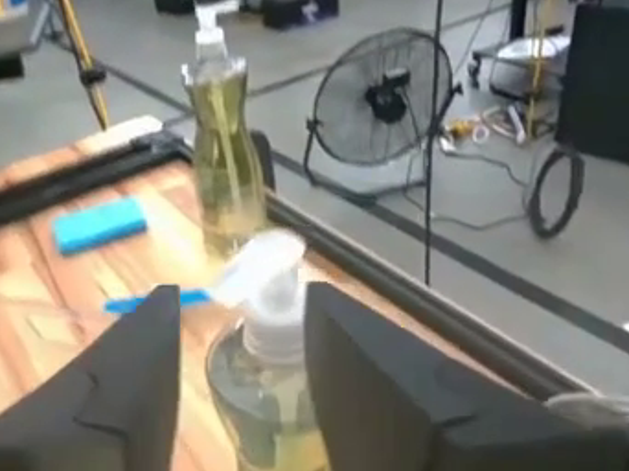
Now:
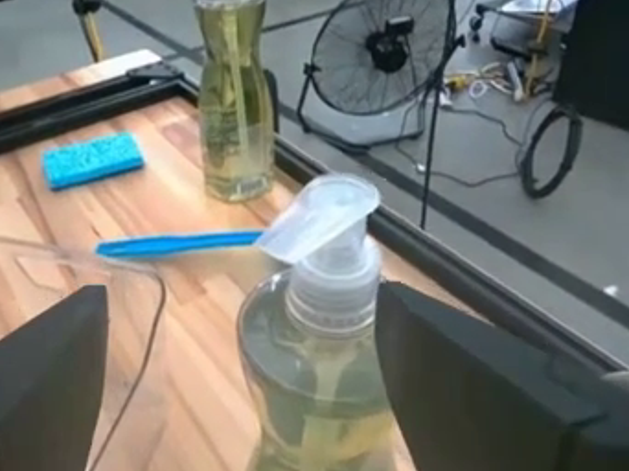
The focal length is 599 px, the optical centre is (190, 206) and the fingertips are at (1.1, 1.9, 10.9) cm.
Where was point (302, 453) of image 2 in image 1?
out of view
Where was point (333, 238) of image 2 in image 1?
[272, 281]
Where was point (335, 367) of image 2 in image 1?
[291, 391]
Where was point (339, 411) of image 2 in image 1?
[300, 428]
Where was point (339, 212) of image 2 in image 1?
[275, 259]
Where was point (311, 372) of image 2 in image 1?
[273, 398]
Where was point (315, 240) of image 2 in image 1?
[257, 283]
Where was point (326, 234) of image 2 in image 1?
[266, 278]
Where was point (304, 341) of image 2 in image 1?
[261, 372]
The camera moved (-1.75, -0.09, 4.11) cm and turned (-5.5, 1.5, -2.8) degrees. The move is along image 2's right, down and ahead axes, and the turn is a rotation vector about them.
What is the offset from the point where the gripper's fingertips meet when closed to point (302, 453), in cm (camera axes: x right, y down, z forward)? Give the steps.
Same point in image 1: out of view, so can't triangulate
Estimated depth ≈ 19.8 cm
Right of the camera = (x - centre x) × depth / focal length = (302 - 190) × 19.8 / 599 = 3.7 cm
Down from the camera = (y - centre y) × depth / focal length = (453 - 206) × 19.8 / 599 = 8.2 cm
Offset = (right, down, depth) - fingertips = (3.7, 8.2, 19.8) - (1.1, 1.9, 10.9) = (2.6, 6.3, 8.9) cm
Between the fingers? no
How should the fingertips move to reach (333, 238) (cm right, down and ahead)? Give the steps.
Same point in image 1: (272, 281)
Lens distortion: small
Without the rotation = (272, 281) rotated by (5.5, -1.5, 2.8) degrees = (253, 226)
Disparity in x = 253 - 333 = -80 px
Pixels from centre = 253 - 190 = 63 px
Depth = (focal length × move right - pixels from centre × move ahead) / disparity = (599 × (-1.75) - 63 × 4.11) / (-80) = (-1048.25 - 258.93) / (-80) = -1307.18 / (-80) = 16.3 cm
Right of the camera = (x - centre x) × depth / focal length = (333 - 190) × 16.3 / 599 = 3.9 cm
Down from the camera = (y - centre y) × depth / focal length = (238 - 206) × 16.3 / 599 = 0.9 cm
Offset = (right, down, depth) - fingertips = (3.9, 0.9, 16.3) - (1.1, 1.9, 10.9) = (2.8, -1.0, 5.4) cm
Between the fingers? no
